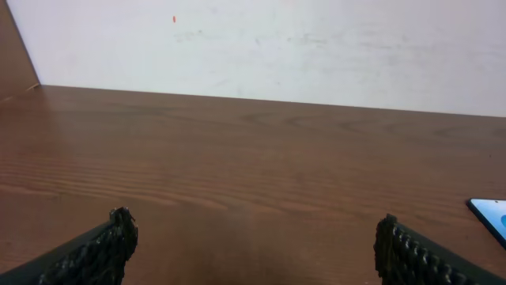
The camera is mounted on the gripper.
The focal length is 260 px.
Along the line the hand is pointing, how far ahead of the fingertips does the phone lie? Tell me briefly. About 0.189 metres.
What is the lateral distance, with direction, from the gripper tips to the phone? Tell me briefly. For the phone: 0.305 metres to the right.
